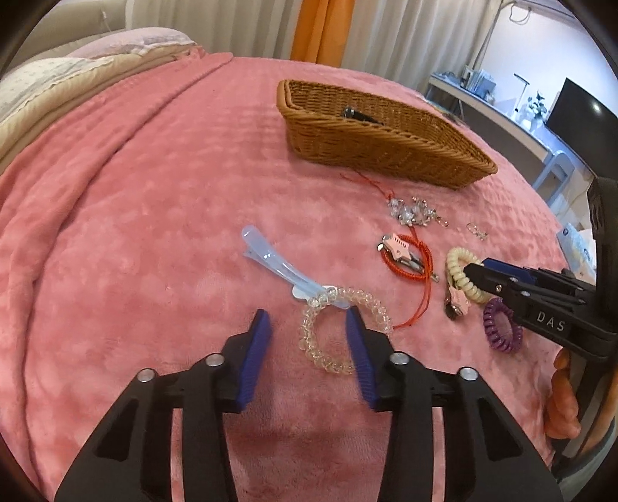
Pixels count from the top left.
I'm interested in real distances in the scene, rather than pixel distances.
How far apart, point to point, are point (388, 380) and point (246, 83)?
24.1 inches
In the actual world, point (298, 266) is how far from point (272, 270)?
0.7 inches
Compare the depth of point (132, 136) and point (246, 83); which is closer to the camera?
Point (132, 136)
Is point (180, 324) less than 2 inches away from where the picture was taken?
No
